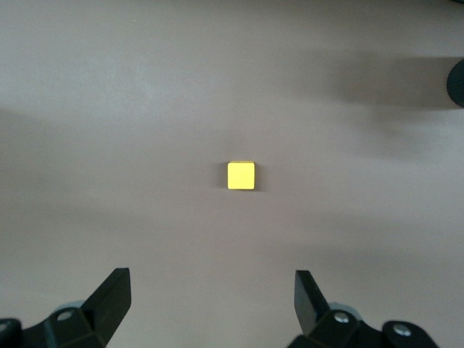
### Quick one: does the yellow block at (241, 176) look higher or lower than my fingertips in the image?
Higher.

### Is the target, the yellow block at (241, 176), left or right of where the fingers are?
Right.

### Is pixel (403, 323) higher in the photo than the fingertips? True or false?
False.

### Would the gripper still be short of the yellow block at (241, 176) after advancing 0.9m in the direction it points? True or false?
False.

